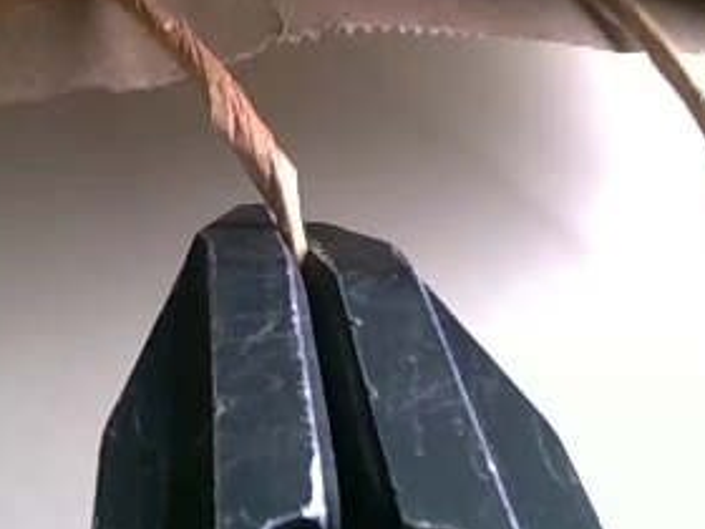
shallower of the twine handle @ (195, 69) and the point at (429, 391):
point at (429, 391)
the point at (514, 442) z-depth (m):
0.068
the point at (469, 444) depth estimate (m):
0.067
